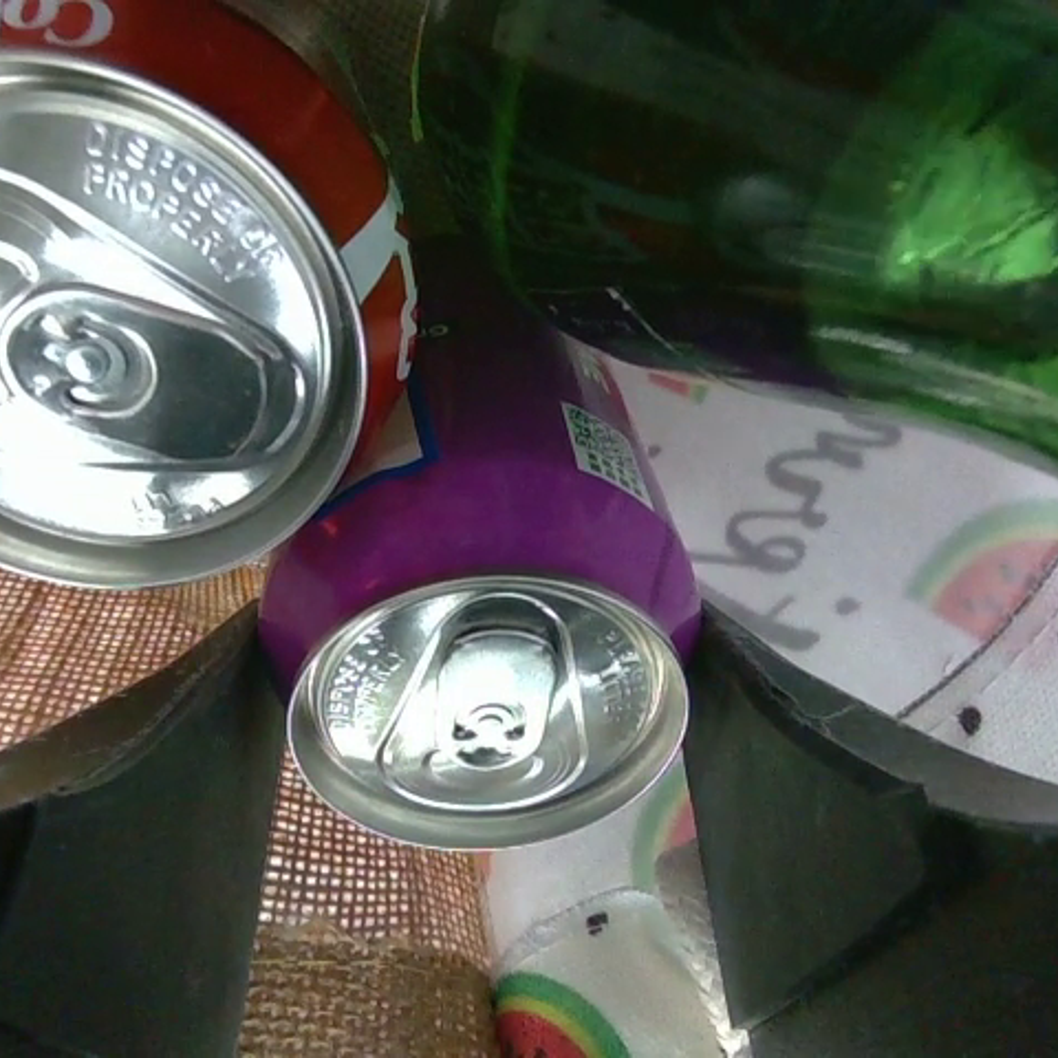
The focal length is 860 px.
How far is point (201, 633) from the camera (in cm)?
16.4
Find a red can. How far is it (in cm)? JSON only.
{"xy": [195, 49], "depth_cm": 7.2}
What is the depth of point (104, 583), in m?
0.094
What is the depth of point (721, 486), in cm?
16.3
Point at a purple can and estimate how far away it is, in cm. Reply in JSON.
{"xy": [479, 622], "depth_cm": 10.9}
